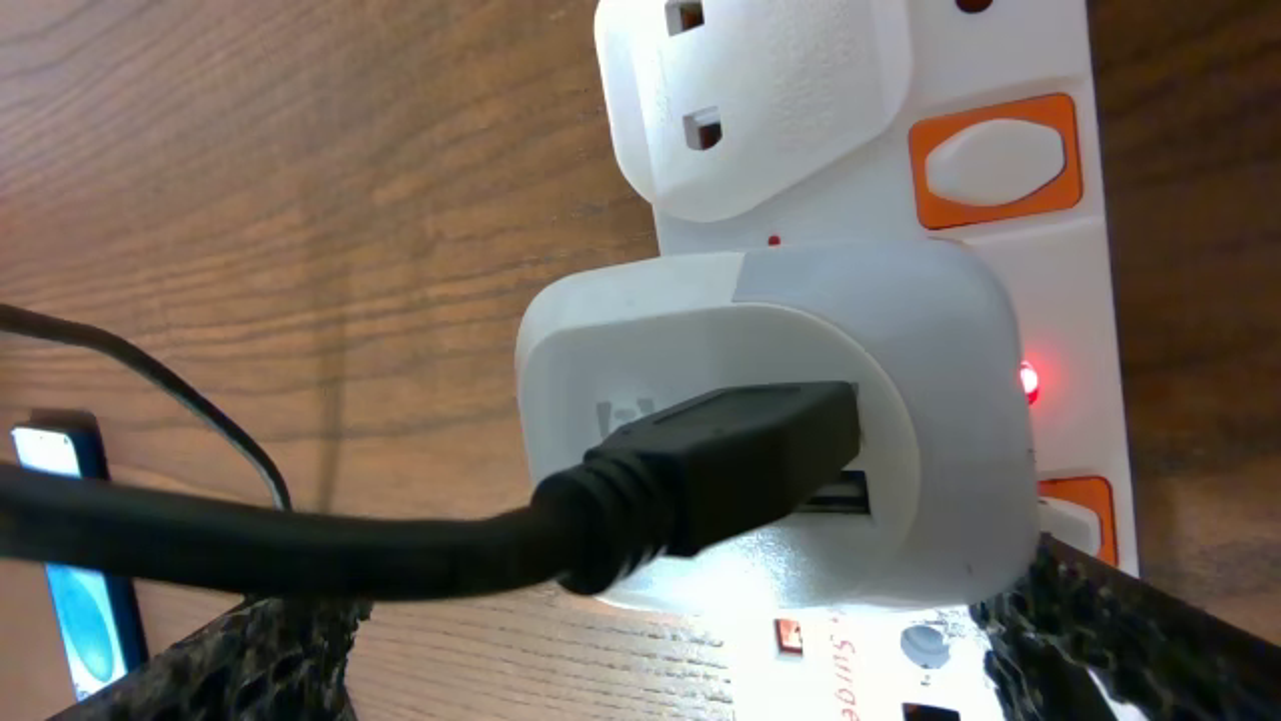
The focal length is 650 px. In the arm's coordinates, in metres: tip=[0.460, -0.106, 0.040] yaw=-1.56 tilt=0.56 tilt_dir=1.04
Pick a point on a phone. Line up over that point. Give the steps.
Phone: at (61, 449)
Spot straight below the gripper: (633, 595)
Error right in the image ≈ -0.322 m
Error up in the image ≈ -0.038 m, after correcting for the viewing angle (in raw pixels, the point is above the landing spot)
Image right, in the arm's axes = (cos(yaw), sin(yaw)) = (cos(-1.56), sin(-1.56)) = (0.011, -1.000)
Image up, in the arm's axes = (-sin(yaw), cos(yaw)) = (1.000, 0.011)
Move = error right × image right + error up × image up = -0.322 × (0.011, -1.000) + (-0.038) × (1.000, 0.011) = (-0.042, 0.322) m
New position = tip + move = (0.460, -0.106) + (-0.042, 0.322) = (0.418, 0.216) m
Distance to move = √((-0.042)² + 0.322²) = 0.325 m
Already lined up (within 0.02 m)? 0.325 ≥ 0.02, so no
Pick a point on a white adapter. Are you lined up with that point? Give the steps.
White adapter: at (883, 317)
Spot straight below the gripper: (633, 595)
Error right in the image ≈ 0.032 m
Error up in the image ≈ 0.043 m
Image right, in the arm's axes = (cos(yaw), sin(yaw)) = (cos(-1.56), sin(-1.56)) = (0.011, -1.000)
Image up, in the arm's axes = (-sin(yaw), cos(yaw)) = (1.000, 0.011)
Move = error right × image right + error up × image up = 0.032 × (0.011, -1.000) + 0.043 × (1.000, 0.011) = (0.043, -0.032) m
New position = tip + move = (0.460, -0.106) + (0.043, -0.032) = (0.503, -0.138) m
Distance to move = √(0.043² + (-0.032)²) = 0.054 m
Lined up (within 0.02 m)? 0.054 ≥ 0.02, so no
